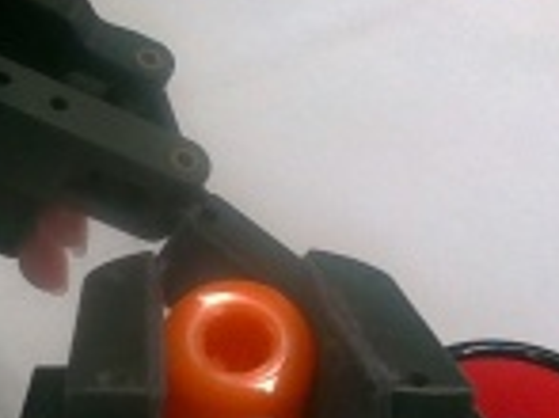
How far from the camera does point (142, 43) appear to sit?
0.501 feet

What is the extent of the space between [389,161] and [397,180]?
0.042 ft

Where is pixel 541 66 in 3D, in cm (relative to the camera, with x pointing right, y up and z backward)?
(11.6, 6.3, -40.0)

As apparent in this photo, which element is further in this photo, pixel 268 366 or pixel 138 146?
pixel 138 146

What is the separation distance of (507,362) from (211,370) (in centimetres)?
16.9

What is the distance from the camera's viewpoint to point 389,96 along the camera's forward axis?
38.5cm

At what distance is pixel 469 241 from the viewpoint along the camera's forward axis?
0.996 feet

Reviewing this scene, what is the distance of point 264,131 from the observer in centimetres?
36.6

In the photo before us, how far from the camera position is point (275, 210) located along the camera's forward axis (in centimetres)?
32.0

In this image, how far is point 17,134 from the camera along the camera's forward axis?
0.428 ft

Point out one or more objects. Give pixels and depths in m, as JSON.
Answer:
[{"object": "orange stamp", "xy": [230, 393], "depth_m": 0.089}]

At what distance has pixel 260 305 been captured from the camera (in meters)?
0.088

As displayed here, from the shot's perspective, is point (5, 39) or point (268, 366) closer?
point (268, 366)

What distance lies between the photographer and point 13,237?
150 mm

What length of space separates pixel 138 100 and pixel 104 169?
0.065 feet

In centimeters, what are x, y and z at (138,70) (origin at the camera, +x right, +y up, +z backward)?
(-2.6, 2.5, -14.8)

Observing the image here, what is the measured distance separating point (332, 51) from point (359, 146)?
8.5 centimetres

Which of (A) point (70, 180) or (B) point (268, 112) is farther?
(B) point (268, 112)
